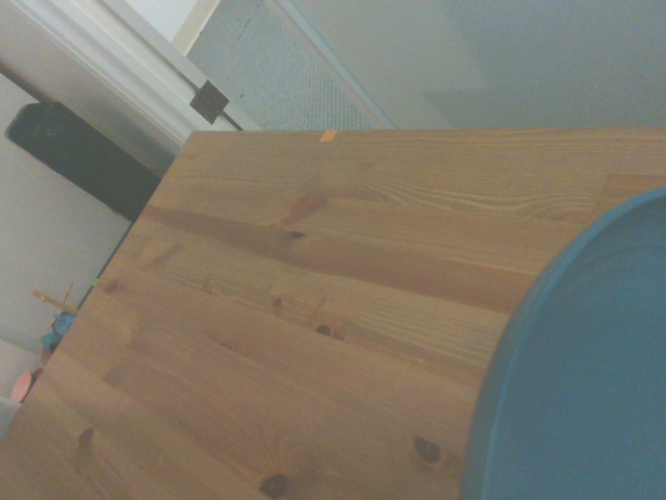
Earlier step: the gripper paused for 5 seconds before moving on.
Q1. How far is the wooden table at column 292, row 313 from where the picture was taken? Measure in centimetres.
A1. Maybe 60 cm.

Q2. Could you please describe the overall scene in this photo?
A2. The photo looks across a wooden surface with visible grain and dark knots, with part of a round blue object at the right edge. Beyond it are pale walls, some white trim and a patch of greyish carpet. A dark, elongated object and a few small colourful items can be seen on the left.

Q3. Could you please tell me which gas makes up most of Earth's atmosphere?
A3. Nitrogen

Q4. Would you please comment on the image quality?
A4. The image looks rather grainy and slightly hazy, with muted colours.

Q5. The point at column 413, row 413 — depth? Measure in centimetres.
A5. Approximately 46 cm.

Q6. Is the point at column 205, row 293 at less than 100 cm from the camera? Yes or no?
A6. Yes.

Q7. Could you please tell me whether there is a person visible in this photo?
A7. No, there is no person visible in the photo.

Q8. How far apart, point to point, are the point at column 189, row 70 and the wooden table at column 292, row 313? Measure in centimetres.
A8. It's about 164 cm.

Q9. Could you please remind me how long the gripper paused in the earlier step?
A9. The gripper paused for 5 seconds.

